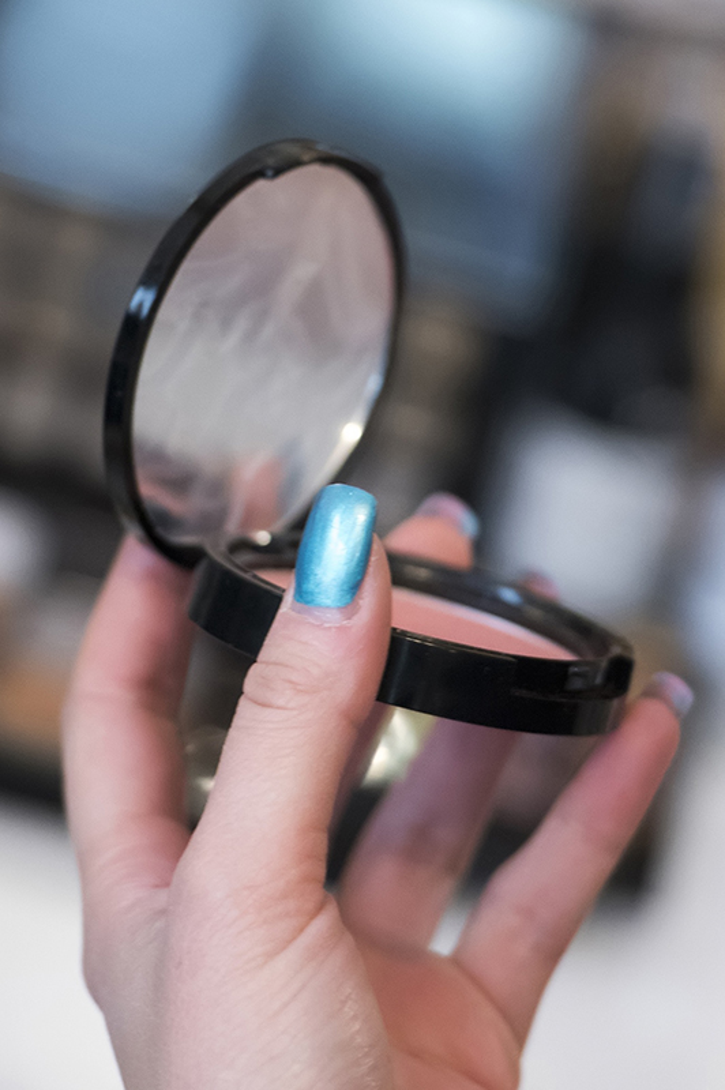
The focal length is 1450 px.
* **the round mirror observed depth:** 22.3 centimetres.
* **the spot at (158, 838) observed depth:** 20.6 centimetres.
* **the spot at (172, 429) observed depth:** 20.9 centimetres.
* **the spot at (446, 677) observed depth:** 17.9 centimetres.
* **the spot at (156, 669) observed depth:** 22.9 centimetres.
